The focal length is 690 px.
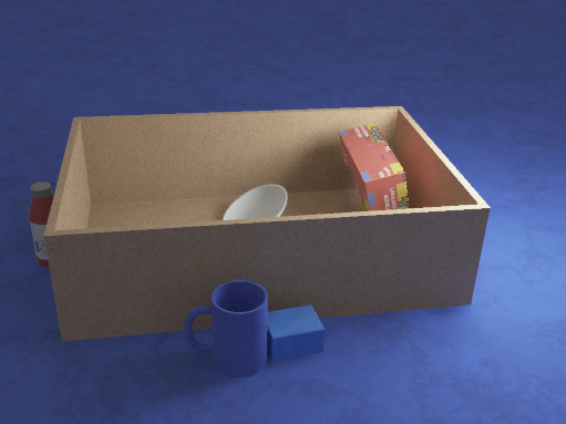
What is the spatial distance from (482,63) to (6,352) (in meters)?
1.688

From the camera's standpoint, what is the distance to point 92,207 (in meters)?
1.275

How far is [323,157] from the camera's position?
1.321m

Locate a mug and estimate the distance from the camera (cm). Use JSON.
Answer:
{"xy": [235, 330], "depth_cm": 86.1}

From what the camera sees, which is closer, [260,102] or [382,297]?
[382,297]

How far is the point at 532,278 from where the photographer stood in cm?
111.4

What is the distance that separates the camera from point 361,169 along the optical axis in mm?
1130

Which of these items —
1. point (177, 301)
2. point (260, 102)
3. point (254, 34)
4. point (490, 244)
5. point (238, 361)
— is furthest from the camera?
point (254, 34)

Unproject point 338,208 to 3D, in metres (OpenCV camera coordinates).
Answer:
(0.104, -0.006, 1.295)

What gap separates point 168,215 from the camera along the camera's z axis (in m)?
1.258

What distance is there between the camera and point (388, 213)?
94.4 cm

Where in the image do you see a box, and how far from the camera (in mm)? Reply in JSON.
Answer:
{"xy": [373, 168], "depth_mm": 1125}

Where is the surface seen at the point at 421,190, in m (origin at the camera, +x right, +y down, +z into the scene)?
(0.242, -0.037, 1.198)

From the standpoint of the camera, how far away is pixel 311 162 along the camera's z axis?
4.336 ft

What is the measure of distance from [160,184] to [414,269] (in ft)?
1.743

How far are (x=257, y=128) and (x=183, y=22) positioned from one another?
4.355 feet

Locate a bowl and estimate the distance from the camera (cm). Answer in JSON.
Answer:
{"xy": [258, 204], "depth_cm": 125.1}

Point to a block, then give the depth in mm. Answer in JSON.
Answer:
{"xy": [294, 333], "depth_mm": 914}

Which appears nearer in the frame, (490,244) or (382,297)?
(382,297)

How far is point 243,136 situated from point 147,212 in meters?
0.222

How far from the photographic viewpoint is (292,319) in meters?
0.940
